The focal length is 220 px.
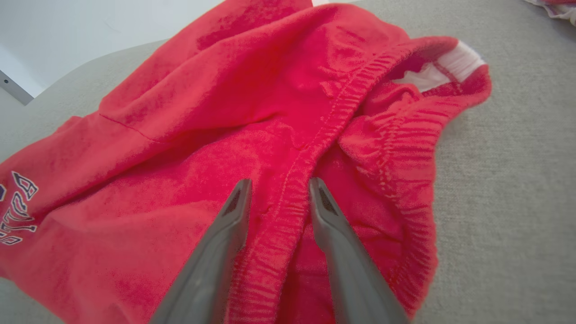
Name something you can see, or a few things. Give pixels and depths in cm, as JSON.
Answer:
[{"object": "elastic waistband", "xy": [341, 113], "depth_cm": 11.3}]

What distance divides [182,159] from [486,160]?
0.178 m

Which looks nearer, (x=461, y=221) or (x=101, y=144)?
(x=461, y=221)

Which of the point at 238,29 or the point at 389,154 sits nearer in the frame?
the point at 389,154

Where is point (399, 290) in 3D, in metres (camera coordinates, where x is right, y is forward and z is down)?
(0.046, 0.089, 0.046)

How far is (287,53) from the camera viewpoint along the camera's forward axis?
5.39 inches

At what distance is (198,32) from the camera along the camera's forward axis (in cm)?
14.0

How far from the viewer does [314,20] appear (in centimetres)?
12.9

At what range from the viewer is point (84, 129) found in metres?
0.151

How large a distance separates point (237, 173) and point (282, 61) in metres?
0.077

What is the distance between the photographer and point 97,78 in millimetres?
338

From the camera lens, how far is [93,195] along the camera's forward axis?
144mm

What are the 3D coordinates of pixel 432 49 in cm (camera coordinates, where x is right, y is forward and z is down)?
(7.6, 11.3, -6.9)

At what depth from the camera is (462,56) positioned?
0.109 metres

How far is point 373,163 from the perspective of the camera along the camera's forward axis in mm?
93

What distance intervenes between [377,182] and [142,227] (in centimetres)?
12.5

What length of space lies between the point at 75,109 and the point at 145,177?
0.806 ft

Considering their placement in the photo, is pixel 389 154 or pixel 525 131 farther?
pixel 525 131
